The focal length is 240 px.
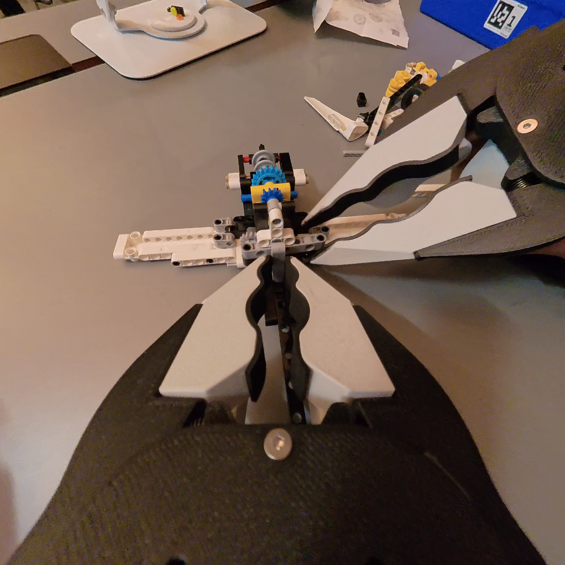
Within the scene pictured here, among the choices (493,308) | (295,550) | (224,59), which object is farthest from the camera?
(224,59)

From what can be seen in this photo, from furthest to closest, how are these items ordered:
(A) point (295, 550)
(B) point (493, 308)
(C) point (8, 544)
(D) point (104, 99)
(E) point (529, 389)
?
(D) point (104, 99) > (B) point (493, 308) > (E) point (529, 389) > (C) point (8, 544) > (A) point (295, 550)

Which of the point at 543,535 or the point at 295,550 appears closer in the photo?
the point at 295,550

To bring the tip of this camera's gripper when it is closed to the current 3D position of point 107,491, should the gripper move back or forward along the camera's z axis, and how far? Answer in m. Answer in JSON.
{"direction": "back", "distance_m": 0.109}

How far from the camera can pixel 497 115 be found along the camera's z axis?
0.346ft

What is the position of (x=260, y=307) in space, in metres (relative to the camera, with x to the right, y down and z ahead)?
(-0.009, 0.011, 0.104)

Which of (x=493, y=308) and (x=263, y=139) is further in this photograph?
(x=263, y=139)

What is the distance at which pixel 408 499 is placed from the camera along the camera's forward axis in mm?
43

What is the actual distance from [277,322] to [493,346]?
155 mm

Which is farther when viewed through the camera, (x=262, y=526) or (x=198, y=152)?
(x=198, y=152)

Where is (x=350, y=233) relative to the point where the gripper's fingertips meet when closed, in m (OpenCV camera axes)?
(0.051, -0.022, 0.027)

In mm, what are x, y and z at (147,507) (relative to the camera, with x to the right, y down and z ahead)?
(-24, 40, 42)

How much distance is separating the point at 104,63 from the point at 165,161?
0.192 meters

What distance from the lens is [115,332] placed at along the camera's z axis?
160mm

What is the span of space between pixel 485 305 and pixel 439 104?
145mm

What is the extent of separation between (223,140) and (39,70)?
24.8 centimetres

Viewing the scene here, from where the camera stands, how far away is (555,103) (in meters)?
0.093

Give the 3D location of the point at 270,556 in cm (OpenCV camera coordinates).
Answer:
(-0.2, 4.3, 3.7)

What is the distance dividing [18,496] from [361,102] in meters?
0.419

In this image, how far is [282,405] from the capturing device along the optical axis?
0.482 feet

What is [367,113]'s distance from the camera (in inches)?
10.35

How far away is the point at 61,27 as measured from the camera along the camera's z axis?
0.319 m

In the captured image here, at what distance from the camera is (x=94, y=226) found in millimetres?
194

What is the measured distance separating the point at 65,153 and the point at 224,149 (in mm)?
149

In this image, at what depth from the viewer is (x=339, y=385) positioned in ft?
0.216

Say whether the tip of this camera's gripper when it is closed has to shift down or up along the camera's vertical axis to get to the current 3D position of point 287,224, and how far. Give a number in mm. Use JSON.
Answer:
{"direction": "up", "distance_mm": 22}

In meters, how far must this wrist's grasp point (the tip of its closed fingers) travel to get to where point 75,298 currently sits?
0.150
